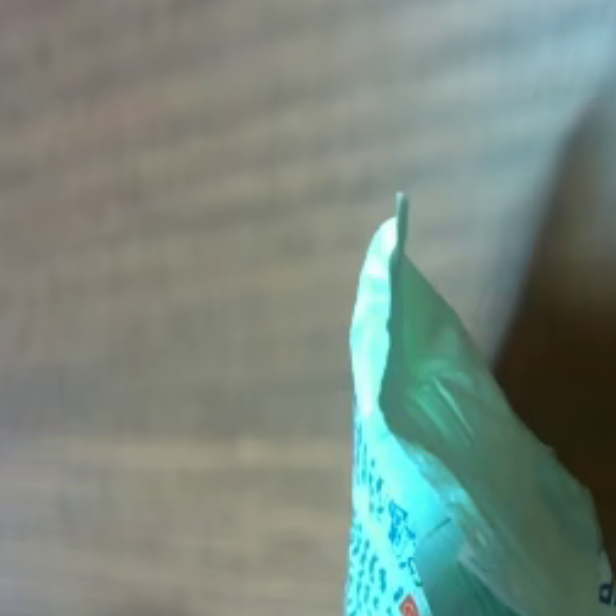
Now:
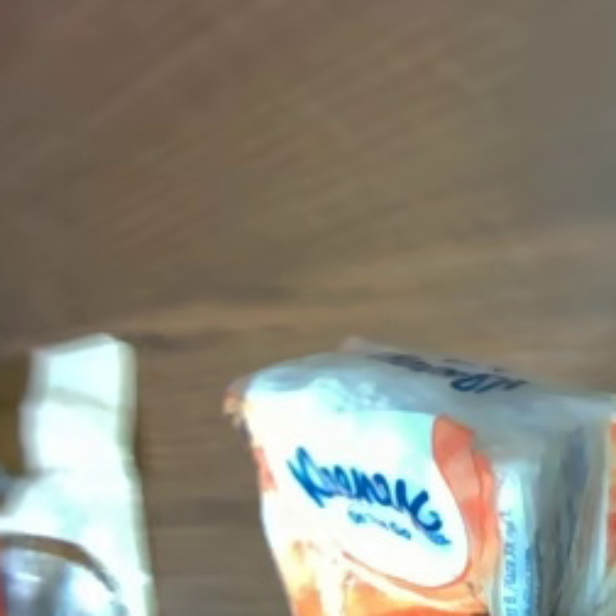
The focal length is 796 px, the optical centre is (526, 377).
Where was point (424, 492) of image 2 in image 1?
moved
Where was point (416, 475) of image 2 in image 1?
moved
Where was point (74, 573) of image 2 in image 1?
out of view
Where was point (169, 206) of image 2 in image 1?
out of view
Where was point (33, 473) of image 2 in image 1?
out of view
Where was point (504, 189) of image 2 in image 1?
out of view
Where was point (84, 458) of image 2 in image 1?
out of view
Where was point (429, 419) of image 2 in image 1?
moved
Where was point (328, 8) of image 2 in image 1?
out of view
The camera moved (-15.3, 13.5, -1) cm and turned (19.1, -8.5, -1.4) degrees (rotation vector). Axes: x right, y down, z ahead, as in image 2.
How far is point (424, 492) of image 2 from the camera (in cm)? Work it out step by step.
Match in image 1: it moved, so can't triangulate
Estimated depth: about 9.0 cm
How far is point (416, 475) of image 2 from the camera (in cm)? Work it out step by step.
Match in image 1: it moved, so can't triangulate
Estimated depth: about 9.0 cm
